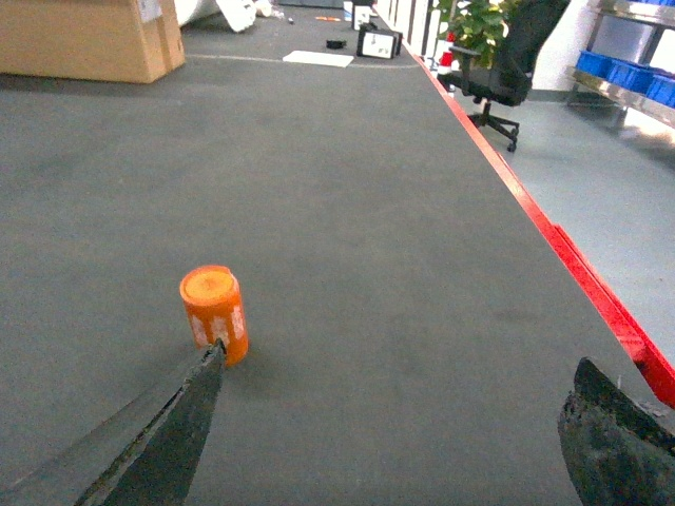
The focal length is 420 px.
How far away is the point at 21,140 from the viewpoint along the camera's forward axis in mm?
749

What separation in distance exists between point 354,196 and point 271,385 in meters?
0.364

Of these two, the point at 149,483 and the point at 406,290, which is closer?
the point at 149,483

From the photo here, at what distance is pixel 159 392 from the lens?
0.083 metres

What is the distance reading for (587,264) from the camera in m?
0.544

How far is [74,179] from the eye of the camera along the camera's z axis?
2.101 feet

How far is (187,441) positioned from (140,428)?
15 millimetres

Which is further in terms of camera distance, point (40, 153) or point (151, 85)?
point (151, 85)

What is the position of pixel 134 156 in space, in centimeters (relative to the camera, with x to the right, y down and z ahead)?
(-35.9, -18.3, 72.2)

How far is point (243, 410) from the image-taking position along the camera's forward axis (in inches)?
13.49

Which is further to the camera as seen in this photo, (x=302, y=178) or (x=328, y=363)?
(x=302, y=178)

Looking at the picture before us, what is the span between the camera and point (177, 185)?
2.123ft

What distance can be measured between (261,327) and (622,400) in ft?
1.188

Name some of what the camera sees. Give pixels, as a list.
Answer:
- steel shelf [623, 95]

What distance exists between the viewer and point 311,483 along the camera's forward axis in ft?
0.999

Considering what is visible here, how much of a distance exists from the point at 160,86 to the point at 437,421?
1062 millimetres

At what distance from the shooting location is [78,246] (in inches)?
19.84

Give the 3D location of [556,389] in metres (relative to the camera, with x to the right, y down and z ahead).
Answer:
(0.191, 0.114, 0.379)
